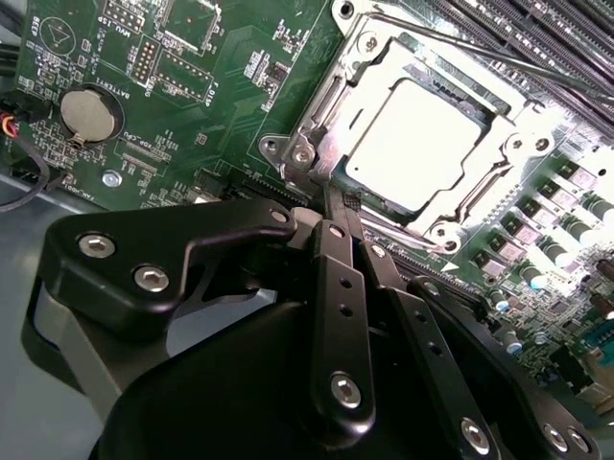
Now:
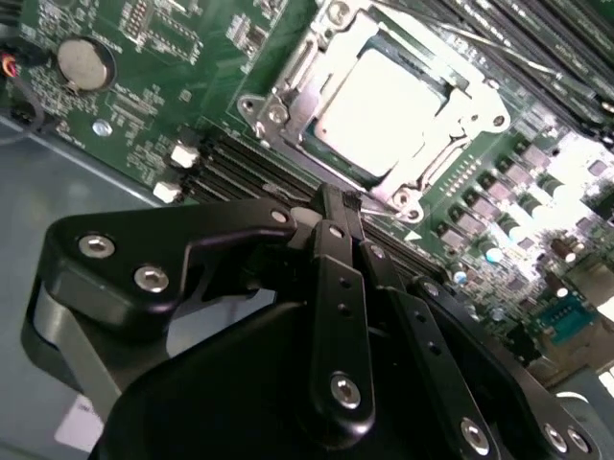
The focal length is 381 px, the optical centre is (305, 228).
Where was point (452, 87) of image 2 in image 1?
[493, 114]
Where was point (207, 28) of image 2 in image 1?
[223, 67]
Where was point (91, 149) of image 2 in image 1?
[101, 200]
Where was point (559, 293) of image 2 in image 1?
[609, 316]
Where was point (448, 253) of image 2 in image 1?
[487, 281]
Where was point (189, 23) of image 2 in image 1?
[202, 63]
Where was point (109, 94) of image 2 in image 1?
[118, 143]
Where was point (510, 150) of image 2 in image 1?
[555, 174]
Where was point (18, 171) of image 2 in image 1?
[24, 230]
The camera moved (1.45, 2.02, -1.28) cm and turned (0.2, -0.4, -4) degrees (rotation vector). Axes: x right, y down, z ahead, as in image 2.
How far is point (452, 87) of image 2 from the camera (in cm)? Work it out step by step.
Match in image 1: (493, 114)
Lens distortion: small
With the camera's turn undone = (493, 114) rotated by (-0.2, 0.4, 4) degrees = (504, 129)
Parallax in x = 504 - 452 = 52 px
Pixels from centre = 504 - 305 = 199 px
Depth = (focal length × move right - pixels from centre × move ahead) / parallax = (381 × 1.45 - 199 × (-1.28)) / 52 = (552.45 - (-254.72)) / 52 = 807.17 / 52 = 15.5 cm
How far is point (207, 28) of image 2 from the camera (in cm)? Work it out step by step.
Match in image 1: (223, 67)
Lens distortion: small
With the camera's turn undone = (223, 67) rotated by (-0.2, 0.4, 4) degrees = (237, 64)
Parallax in y = 64 - 28 = 36 px
Pixels from centre = 64 - 228 = -164 px
Depth = (focal length × move down - pixels from centre × move ahead) / parallax = (381 × 2.02 - (-164) × (-1.28)) / 36 = (769.62 - 209.92) / 36 = 559.7 / 36 = 15.5 cm
